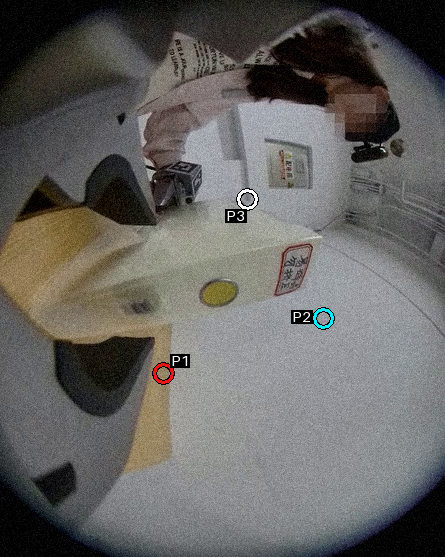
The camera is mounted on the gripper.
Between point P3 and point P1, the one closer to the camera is point P1.
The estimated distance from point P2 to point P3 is 99.2 cm.
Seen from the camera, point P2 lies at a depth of 47.2 cm.
